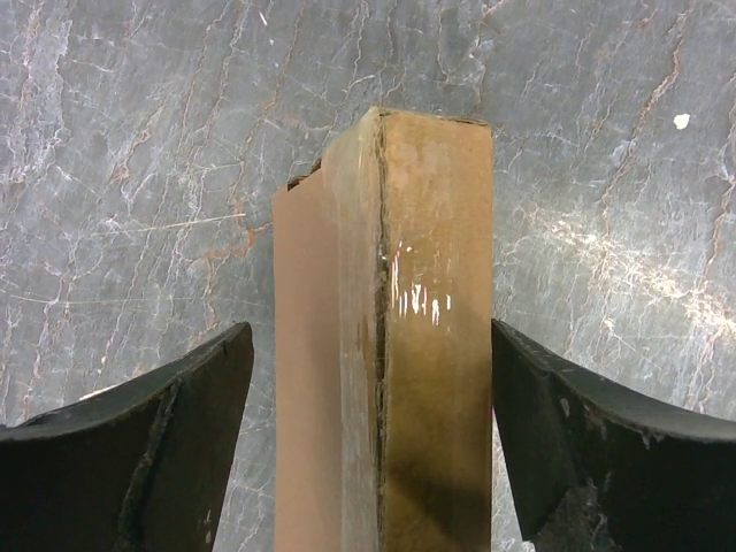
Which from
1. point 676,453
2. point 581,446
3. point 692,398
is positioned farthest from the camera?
point 692,398

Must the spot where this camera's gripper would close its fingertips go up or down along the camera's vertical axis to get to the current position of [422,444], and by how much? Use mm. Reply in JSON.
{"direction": "down", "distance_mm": 22}

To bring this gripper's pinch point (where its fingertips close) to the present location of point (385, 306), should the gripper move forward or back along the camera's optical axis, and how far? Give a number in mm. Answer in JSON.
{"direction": "back", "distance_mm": 38}

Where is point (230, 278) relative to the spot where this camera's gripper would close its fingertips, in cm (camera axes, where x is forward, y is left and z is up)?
(9.0, 7.4, 1.8)

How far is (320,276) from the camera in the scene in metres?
0.151

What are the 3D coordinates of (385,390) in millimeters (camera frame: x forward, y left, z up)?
(110, -3, -28)

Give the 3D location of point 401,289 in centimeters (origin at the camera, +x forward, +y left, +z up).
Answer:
(11.2, -0.7, -0.3)

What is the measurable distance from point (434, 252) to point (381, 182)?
22mm

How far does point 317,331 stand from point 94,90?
0.208 m

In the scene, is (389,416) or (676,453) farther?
(389,416)

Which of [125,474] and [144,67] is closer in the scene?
[125,474]

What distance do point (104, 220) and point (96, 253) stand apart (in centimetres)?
1.9

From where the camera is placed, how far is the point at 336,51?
22.9 centimetres

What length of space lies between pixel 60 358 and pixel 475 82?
0.892 feet

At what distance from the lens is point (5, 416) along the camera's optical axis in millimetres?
262

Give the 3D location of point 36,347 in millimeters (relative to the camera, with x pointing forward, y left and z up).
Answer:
(258, 196, -41)

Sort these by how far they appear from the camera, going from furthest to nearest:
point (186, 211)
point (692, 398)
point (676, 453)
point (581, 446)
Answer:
point (186, 211) > point (692, 398) > point (581, 446) > point (676, 453)

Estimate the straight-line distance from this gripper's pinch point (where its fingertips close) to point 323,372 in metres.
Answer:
0.019

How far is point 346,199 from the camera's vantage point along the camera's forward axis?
129 mm

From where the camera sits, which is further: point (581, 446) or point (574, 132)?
point (574, 132)

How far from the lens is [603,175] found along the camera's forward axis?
210 mm

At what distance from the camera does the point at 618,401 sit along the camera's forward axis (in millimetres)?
85

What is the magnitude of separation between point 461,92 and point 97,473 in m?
0.212

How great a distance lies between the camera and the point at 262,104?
0.235m

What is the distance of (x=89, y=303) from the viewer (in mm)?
252

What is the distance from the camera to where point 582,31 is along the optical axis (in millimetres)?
211

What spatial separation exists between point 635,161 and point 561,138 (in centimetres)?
3.5
